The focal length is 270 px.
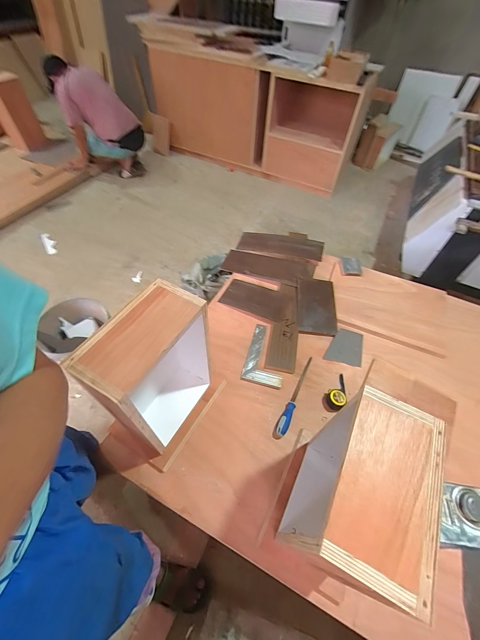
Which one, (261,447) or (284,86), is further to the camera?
(284,86)

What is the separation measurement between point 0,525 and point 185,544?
109.0 centimetres

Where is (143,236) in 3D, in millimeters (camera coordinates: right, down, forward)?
(-780, -678, 2214)

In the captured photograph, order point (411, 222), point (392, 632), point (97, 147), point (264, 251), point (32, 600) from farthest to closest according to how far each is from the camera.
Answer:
1. point (97, 147)
2. point (411, 222)
3. point (264, 251)
4. point (392, 632)
5. point (32, 600)

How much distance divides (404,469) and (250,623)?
92.7 centimetres

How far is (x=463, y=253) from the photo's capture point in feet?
5.024

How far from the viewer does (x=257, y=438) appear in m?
0.828

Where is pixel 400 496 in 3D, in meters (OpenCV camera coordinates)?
(0.227, 0.250, 0.389)

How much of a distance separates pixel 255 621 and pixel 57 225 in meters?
2.620

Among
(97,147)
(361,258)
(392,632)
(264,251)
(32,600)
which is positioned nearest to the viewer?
(32,600)

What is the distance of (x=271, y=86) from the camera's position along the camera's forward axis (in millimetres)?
2224

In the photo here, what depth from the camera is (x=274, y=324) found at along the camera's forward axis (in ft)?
3.487

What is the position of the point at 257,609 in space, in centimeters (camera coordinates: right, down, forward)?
(5.9, 96.4, 91.2)

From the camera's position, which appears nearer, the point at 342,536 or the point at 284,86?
the point at 342,536

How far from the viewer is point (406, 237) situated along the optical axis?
4.816 ft

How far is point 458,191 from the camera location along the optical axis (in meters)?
1.239

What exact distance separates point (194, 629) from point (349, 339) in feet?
3.561

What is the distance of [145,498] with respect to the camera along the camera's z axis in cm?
109.2

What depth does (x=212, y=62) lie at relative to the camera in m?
2.161

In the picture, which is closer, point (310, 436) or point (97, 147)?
point (310, 436)

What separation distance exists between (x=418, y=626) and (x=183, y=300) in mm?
872

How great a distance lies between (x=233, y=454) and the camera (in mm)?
804

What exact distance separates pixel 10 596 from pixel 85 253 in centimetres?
199.7
